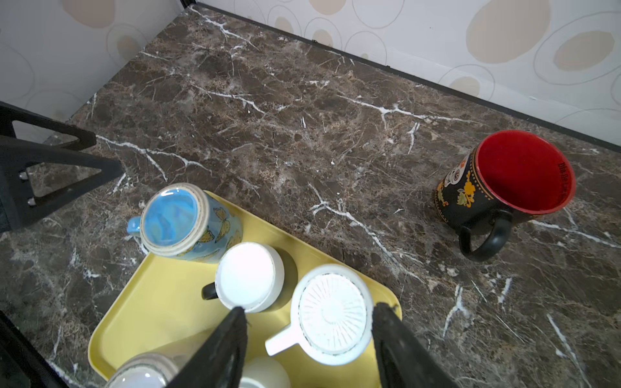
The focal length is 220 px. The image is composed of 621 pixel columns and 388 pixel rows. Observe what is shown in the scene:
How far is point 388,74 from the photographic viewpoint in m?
0.47

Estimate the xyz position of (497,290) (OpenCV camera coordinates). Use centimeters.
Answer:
(26.7, 13.1, 30.8)

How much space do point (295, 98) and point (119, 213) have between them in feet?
1.27

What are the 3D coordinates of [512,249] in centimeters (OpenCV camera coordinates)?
(30.5, 8.1, 32.6)

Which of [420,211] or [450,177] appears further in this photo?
[420,211]

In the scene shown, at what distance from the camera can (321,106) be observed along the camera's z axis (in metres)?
0.45

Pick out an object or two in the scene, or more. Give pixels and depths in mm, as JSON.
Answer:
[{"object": "yellow tray", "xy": [161, 302], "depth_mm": 328}, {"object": "white ribbed mug", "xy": [332, 315], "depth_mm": 229}]

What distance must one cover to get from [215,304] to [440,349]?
0.32 meters

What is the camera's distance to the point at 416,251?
1.095ft

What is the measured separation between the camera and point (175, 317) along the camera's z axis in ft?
1.05

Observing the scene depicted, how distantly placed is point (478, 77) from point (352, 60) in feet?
0.83

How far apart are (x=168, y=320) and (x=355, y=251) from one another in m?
0.29

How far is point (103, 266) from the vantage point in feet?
1.17

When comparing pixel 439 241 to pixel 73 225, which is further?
pixel 73 225

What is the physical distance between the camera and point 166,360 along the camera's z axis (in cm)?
20.3

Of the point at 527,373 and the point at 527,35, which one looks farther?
the point at 527,35

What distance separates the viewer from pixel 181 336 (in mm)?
311

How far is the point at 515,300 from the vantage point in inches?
11.90
